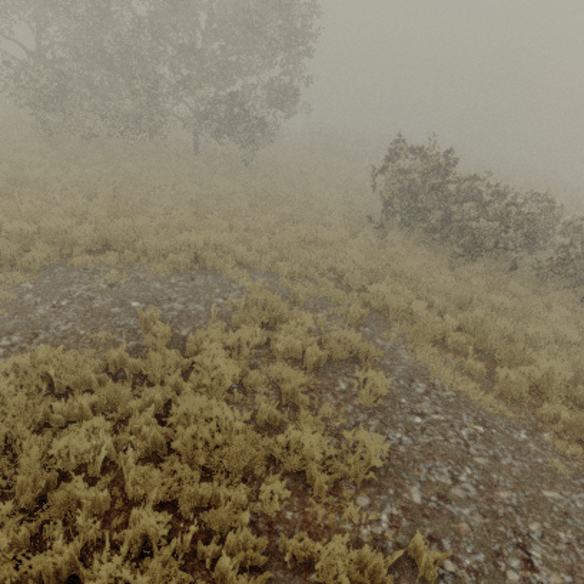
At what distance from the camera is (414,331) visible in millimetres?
10446

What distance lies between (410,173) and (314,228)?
152 inches

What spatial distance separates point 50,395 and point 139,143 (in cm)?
2156

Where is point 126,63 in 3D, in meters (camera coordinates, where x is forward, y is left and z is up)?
(19.92, 6.96, 9.56)

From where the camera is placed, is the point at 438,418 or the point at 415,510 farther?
the point at 438,418

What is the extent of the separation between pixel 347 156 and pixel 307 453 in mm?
32667

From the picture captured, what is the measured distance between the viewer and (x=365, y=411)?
24.1ft

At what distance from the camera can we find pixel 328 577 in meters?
4.51

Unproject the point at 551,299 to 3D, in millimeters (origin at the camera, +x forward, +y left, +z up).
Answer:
(13228, -7537, -260)

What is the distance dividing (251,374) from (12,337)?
158 inches

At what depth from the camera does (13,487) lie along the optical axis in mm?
4794

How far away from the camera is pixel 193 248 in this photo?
1241 cm

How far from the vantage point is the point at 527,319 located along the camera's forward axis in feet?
34.8

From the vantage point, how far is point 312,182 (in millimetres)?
23965

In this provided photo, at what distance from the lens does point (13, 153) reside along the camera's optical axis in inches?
680

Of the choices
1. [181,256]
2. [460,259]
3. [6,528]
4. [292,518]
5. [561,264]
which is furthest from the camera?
[460,259]

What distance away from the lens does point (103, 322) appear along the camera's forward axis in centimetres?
850

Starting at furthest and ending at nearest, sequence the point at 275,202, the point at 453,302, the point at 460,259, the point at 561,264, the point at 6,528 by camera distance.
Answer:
the point at 275,202 > the point at 460,259 > the point at 561,264 > the point at 453,302 > the point at 6,528

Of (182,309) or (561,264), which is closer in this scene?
(182,309)

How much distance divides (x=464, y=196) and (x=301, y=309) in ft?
29.4

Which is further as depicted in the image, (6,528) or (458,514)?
(458,514)

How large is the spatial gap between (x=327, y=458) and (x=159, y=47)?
20187 millimetres

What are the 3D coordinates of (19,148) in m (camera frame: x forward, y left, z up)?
(18.32, 10.65, 5.57)
